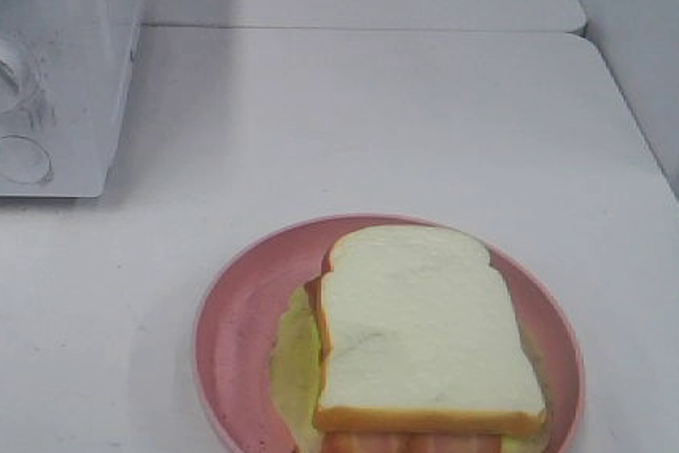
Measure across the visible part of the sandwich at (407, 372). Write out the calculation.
Actual size: about 13.0 cm
Endpoints: (287, 425), (517, 324)
Apparent size = sqrt((517 - 287)^2 + (425 - 324)^2) = 251 px
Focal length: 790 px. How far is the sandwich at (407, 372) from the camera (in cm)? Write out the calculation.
Distance from the camera = focal length * actual size / apparent size = 790 * 13.0 / 251 = 40.9 cm
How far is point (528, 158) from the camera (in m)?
0.581
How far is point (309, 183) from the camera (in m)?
0.555
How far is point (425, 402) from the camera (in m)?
0.374
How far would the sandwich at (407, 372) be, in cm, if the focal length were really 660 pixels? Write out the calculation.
Distance from the camera = focal length * actual size / apparent size = 660 * 13.0 / 251 = 34.2 cm
